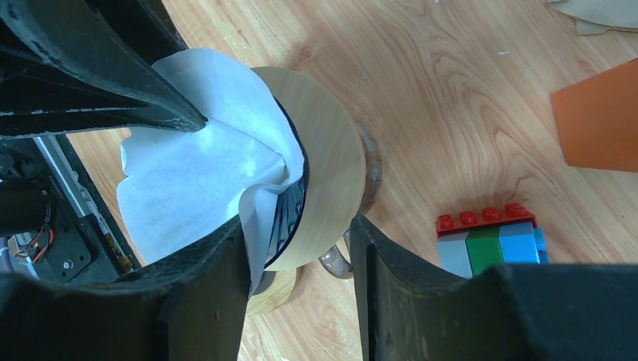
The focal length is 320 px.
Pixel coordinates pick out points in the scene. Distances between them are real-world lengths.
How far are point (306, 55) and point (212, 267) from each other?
240mm

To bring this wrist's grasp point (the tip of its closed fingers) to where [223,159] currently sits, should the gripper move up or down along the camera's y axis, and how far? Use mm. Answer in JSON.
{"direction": "up", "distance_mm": 28}

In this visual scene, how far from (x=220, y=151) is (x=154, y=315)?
0.116m

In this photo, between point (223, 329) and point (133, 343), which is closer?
point (133, 343)

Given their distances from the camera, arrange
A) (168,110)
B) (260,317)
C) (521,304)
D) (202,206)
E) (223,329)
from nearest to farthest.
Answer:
1. (521,304)
2. (223,329)
3. (168,110)
4. (202,206)
5. (260,317)

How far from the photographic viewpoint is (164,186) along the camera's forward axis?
6.05 inches

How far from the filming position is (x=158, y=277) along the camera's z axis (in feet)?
0.237

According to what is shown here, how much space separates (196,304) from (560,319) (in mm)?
71

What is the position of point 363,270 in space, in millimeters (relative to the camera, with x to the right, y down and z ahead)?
(15, 28, 99)

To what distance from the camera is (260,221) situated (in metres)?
0.131

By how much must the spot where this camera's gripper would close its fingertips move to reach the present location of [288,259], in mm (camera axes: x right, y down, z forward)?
(-10, 29, 39)

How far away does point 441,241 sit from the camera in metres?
0.221

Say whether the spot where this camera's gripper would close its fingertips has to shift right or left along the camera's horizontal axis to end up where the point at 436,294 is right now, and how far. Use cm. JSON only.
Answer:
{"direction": "right", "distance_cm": 2.3}

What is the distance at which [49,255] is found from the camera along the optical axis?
0.404 meters

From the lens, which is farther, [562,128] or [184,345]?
[562,128]

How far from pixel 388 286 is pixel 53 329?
0.056 metres

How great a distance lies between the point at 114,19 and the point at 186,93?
1.44 inches

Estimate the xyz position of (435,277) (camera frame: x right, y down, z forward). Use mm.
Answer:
(27, 22, 72)

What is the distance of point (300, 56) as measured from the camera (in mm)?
288

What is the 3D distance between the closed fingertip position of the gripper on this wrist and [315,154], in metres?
0.043

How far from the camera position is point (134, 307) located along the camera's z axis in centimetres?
5.1

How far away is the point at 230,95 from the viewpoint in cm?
13.0

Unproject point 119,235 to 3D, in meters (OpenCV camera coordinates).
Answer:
(-0.241, 0.069, 0.392)

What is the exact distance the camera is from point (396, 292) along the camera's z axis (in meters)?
0.061

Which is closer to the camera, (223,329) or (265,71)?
(223,329)

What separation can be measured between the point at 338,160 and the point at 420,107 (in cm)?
12.1

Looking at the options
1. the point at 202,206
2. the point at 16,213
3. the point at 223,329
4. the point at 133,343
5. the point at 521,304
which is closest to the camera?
the point at 521,304
